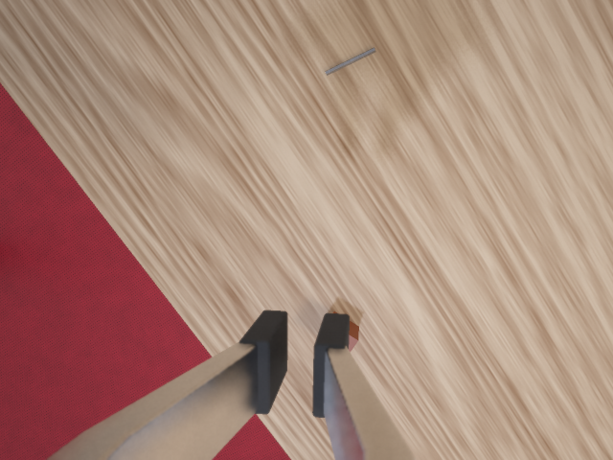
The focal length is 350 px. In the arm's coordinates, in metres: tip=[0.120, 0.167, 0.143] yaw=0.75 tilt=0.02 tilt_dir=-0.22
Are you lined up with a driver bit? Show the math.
Driver bit: pixel (350, 61)
Going straight down, the gripper lands at: (336, 253)
Offset right in the picture ≈ 0.005 m
Offset up in the picture ≈ 0.143 m
Picture right, in the arm's axes = (cos(yaw), sin(yaw)) = (cos(0.75), sin(0.75)) = (0.732, 0.682)
Picture up, in the arm's axes = (-sin(yaw), cos(yaw)) = (-0.682, 0.732)
Move = offset right × picture right + offset up × picture up = 0.005 × (0.732, 0.682) + 0.143 × (-0.682, 0.732) = (-0.094, 0.108) m
New position = tip + move = (0.120, 0.167) + (-0.094, 0.108) = (0.026, 0.275) m
Distance to move = √((-0.094)² + 0.108²) = 0.143 m
Lined up (within 0.02 m)? 0.143 ≥ 0.02, so no
